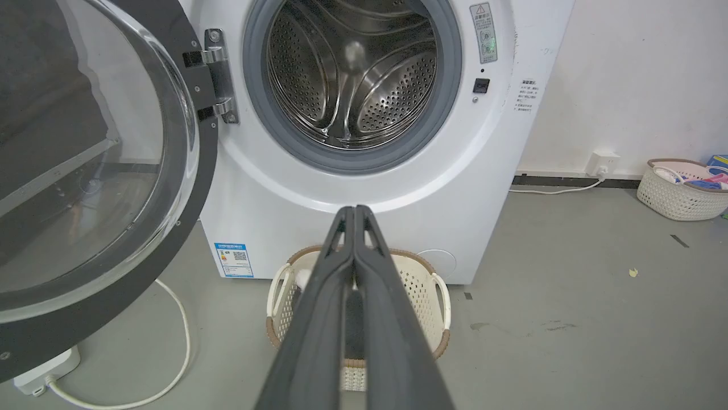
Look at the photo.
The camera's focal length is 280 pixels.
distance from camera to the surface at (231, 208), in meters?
0.55 meters
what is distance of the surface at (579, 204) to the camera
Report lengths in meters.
1.02 meters
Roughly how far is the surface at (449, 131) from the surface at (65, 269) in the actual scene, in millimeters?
549 millimeters
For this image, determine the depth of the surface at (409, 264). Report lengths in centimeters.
58 centimeters
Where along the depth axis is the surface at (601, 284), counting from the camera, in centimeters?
71 centimeters
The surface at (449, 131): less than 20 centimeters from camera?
no
